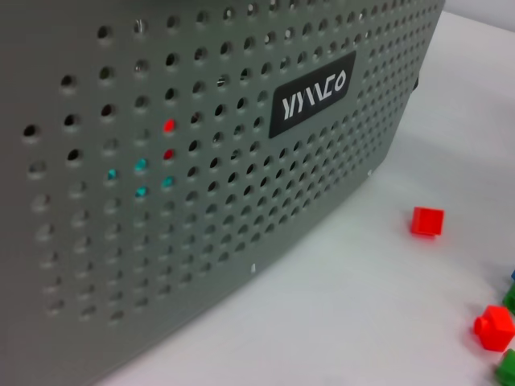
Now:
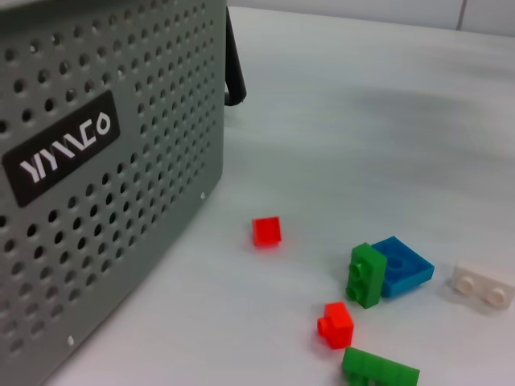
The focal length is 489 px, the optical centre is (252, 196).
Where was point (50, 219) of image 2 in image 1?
[280, 156]
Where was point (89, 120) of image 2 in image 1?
[334, 74]
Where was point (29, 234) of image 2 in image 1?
[265, 163]
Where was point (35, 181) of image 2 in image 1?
[285, 118]
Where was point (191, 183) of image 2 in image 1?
[368, 158]
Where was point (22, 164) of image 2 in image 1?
[283, 100]
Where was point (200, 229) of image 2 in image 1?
[358, 204]
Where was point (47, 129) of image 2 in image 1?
[308, 74]
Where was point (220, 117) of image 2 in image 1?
[406, 102]
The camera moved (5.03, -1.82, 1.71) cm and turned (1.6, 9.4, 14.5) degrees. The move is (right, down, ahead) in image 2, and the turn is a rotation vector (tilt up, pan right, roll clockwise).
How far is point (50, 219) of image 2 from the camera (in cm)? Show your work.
In image 1: (280, 156)
Lens distortion: small
Corrected for the turn = (280, 156) rotated by (-1.6, -9.4, -14.5) degrees = (191, 174)
Disparity in x = 191 − 50 = 141 px
Pixels from centre = 191 − 252 = -61 px
Depth = (focal length × move right − pixels from centre × move ahead) / disparity = (489 × 5.03 − (-61) × 1.71) / 141 = (2459.67 − (-104.31)) / 141 = 2563.98 / 141 = 18.2 cm
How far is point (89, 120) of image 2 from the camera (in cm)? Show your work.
In image 1: (334, 74)
Lens distortion: small
Corrected for the turn = (334, 74) rotated by (-1.6, -9.4, -14.5) degrees = (223, 83)
Disparity in x = 223 − 89 = 134 px
Pixels from centre = 223 − 252 = -29 px
Depth = (focal length × move right − pixels from centre × move ahead) / disparity = (489 × 5.03 − (-29) × 1.71) / 134 = (2459.67 − (-49.59)) / 134 = 2509.26 / 134 = 18.7 cm
